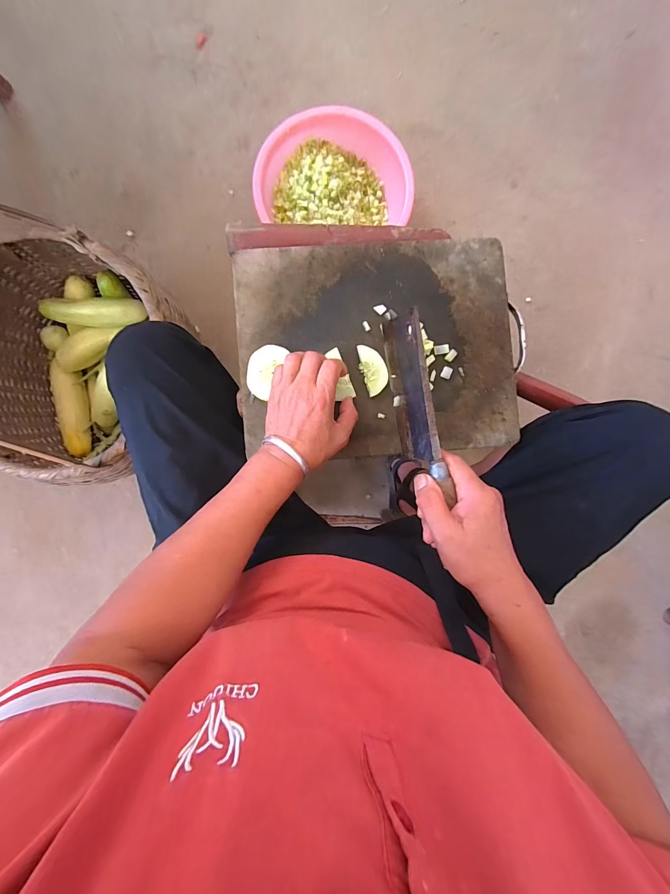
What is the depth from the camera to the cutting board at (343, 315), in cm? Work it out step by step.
Opposite edges: (236, 343), (512, 343)
Physical size across the view ≈ 35.9 cm
Size in the image = 512 − 236 = 276 px
Focal length ≈ 330 px
Depth = focal length × physical size / size in the image = 330 × 35.9 / 276 = 42.9 cm
